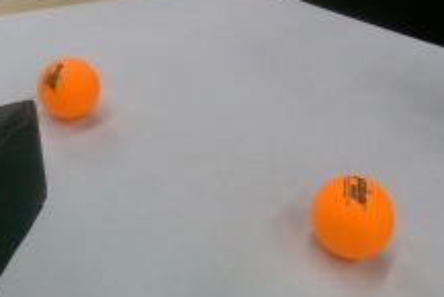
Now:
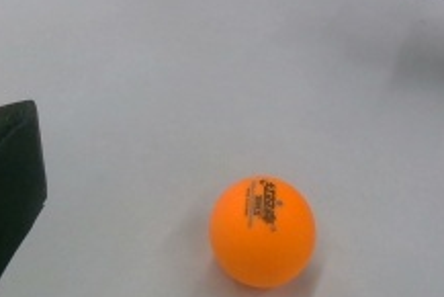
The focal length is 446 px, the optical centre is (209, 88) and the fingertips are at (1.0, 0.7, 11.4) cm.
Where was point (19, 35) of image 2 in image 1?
[143, 63]
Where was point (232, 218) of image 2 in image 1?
[332, 198]
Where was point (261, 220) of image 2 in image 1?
[356, 201]
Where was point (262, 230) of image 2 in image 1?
[356, 208]
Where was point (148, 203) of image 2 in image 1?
[256, 193]
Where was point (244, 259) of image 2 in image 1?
[339, 230]
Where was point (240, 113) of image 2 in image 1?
[325, 139]
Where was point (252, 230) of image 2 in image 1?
[348, 208]
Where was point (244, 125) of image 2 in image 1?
[329, 148]
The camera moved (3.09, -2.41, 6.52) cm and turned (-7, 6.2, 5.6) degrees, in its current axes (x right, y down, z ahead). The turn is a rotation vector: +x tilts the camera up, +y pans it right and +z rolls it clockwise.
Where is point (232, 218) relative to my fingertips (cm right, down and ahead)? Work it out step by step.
In image 1: (332, 198)
Lens distortion: small
Corrected for the turn = (332, 198) rotated by (7, -6.2, -5.6) degrees = (286, 130)
Parallax in y = 130 - 218 = -88 px
Pixels from centre = 130 - 88 = 42 px
Depth = (focal length × move down - pixels from centre × move ahead) / parallax = (446 × (-2.41) - 42 × 6.52) / (-88) = (-1074.86 - 273.84) / (-88) = -1348.7 / (-88) = 15.3 cm
Right of the camera = (x - centre x) × depth / focal length = (232 - 209) × 15.3 / 446 = 0.8 cm
Down from the camera = (y - centre y) × depth / focal length = (218 - 88) × 15.3 / 446 = 4.5 cm
From the fingertips = (right, down, depth) - fingertips = (0.8, 4.5, 15.3) - (1.0, 0.7, 11.4) = (-0.2, 3.8, 3.9) cm
Between the fingers? no
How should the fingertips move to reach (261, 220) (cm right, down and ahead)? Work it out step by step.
In image 1: (356, 201)
Lens distortion: small
Corrected for the turn = (356, 201) rotated by (7, -6.2, -5.6) degrees = (309, 130)
Parallax in y = 130 - 220 = -90 px
Pixels from centre = 130 - 88 = 42 px
Depth = (focal length × move down - pixels from centre × move ahead) / parallax = (446 × (-2.41) - 42 × 6.52) / (-90) = (-1074.86 - 273.84) / (-90) = -1348.7 / (-90) = 15.0 cm
Right of the camera = (x - centre x) × depth / focal length = (261 - 209) × 15.0 / 446 = 1.7 cm
Down from the camera = (y - centre y) × depth / focal length = (220 - 88) × 15.0 / 446 = 4.4 cm
From the fingertips = (right, down, depth) - fingertips = (1.7, 4.4, 15.0) - (1.0, 0.7, 11.4) = (0.7, 3.7, 3.6) cm
Between the fingers? no
